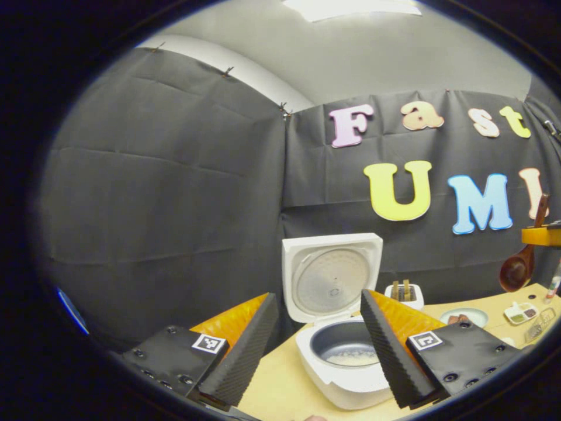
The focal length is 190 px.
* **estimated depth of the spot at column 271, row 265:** 1.044 m.
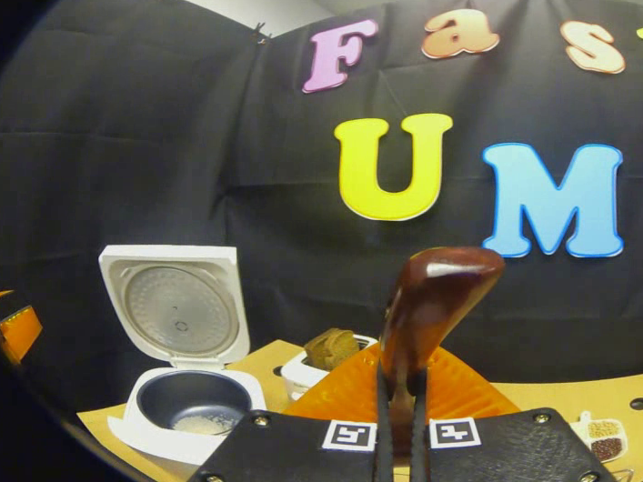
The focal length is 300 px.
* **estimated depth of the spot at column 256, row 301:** 0.976 m.
